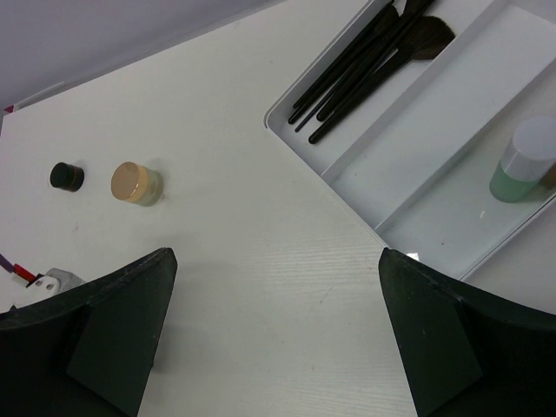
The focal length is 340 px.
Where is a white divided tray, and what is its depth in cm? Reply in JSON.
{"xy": [347, 187], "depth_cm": 37.6}
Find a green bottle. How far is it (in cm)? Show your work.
Location: (519, 168)
Opposite edges: (506, 147), (548, 170)
Size in pixels = √((548 − 506)² + (170 − 147)²) = 48 px
Actual size ≈ 3.0 cm
Depth = focal length × actual size / size in pixels = 340 × 3.0 / 48 = 21.2 cm
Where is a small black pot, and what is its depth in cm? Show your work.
Location: (65, 175)
Opposite edges: (63, 190), (70, 165)
Size in pixels = √((70 − 63)² + (190 − 165)²) = 26 px
Actual size ≈ 4.3 cm
Depth = focal length × actual size / size in pixels = 340 × 4.3 / 26 = 56.2 cm
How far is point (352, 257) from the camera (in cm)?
36.2
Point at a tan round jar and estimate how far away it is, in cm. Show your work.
Location: (132, 182)
Opposite edges: (112, 176), (161, 193)
Size in pixels = √((161 − 112)² + (193 − 176)²) = 52 px
Actual size ≈ 7.1 cm
Depth = focal length × actual size / size in pixels = 340 × 7.1 / 52 = 46.4 cm
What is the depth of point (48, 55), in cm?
61.1
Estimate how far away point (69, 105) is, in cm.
65.3
